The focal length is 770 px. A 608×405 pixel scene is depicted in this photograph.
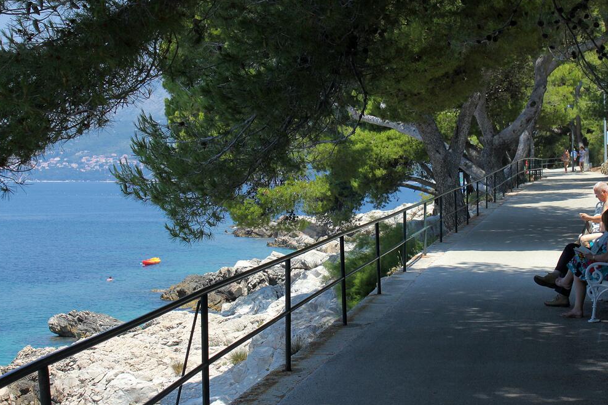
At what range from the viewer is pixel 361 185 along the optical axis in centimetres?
2761

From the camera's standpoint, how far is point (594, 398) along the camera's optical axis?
5.30 m

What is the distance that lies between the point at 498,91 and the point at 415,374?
23245mm

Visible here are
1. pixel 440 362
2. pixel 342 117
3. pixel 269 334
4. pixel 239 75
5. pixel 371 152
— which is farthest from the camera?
pixel 371 152

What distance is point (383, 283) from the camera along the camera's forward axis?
1046cm

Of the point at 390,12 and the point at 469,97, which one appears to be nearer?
the point at 390,12

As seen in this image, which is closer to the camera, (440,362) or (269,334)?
(440,362)

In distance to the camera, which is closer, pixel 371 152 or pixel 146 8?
pixel 146 8

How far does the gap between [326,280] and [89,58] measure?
1231 cm

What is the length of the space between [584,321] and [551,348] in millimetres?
1201

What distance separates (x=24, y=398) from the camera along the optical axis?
1659cm

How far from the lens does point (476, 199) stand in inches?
784

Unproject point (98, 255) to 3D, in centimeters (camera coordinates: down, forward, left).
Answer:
(502, 7334, 1935)

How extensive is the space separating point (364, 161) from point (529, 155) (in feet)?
59.5

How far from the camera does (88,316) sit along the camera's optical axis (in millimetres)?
30297

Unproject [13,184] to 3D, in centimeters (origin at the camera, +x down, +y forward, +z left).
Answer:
(-12, 518, 193)

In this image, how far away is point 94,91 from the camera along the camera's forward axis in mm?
5308

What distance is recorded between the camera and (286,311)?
6269 mm

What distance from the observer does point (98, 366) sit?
18208 millimetres

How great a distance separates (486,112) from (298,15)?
21.8m

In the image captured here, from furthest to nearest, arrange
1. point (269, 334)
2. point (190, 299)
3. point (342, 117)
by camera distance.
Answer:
point (269, 334) → point (342, 117) → point (190, 299)

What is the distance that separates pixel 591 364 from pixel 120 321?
25.0m

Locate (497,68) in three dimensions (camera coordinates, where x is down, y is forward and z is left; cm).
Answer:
(-290, 1655, -418)
